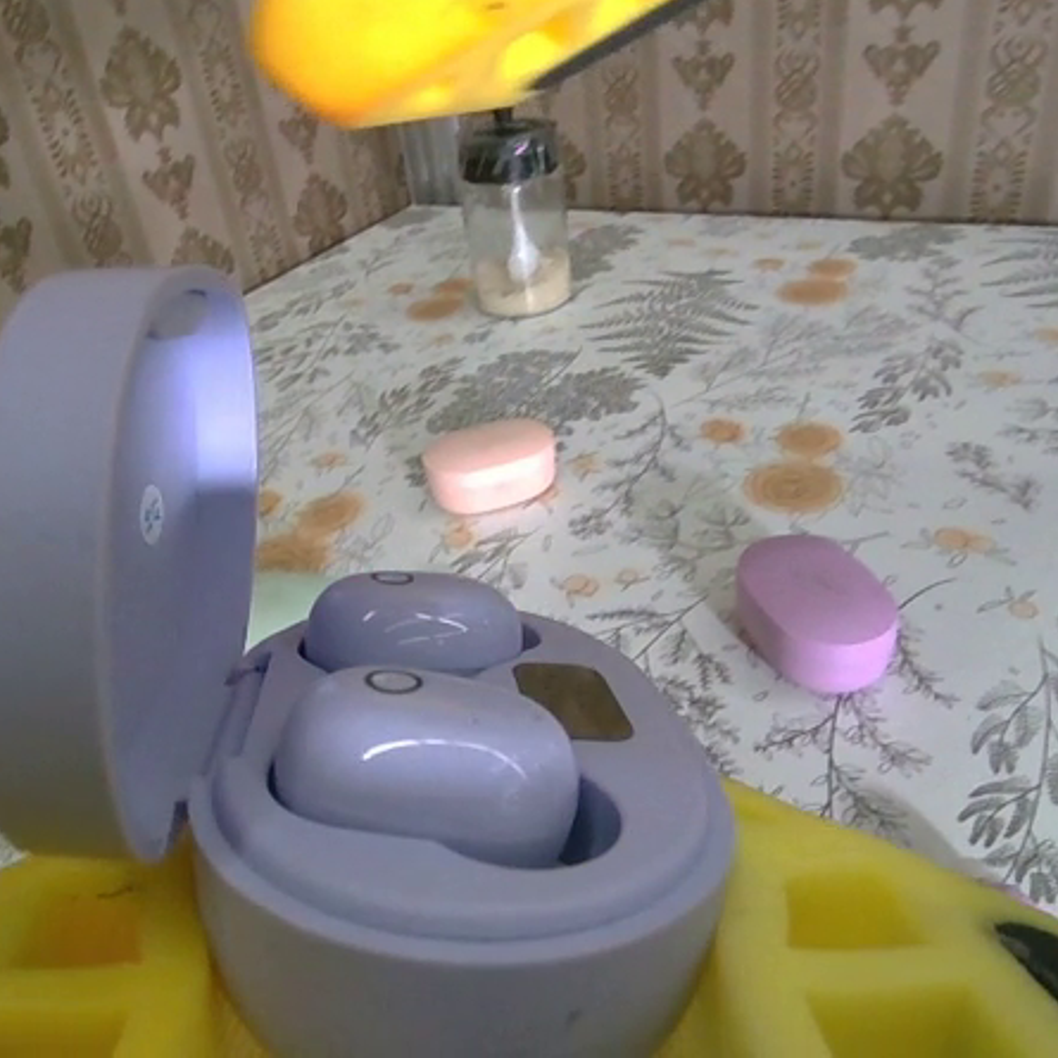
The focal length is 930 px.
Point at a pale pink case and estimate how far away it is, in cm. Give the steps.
Position in the image: (488, 467)
Opposite edges: (426, 482), (554, 453)
Apparent size = √((554 − 426)² + (482 − 453)²) = 131 px
Real size ≈ 5.7 cm
Depth = focal length × real size ÷ apparent size = 930 × 5.7 ÷ 131 = 40.5 cm
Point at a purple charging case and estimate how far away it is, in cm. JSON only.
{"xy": [464, 916], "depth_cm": 5.1}
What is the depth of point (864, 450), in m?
0.40
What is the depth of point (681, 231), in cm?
68.1
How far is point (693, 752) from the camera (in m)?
0.07
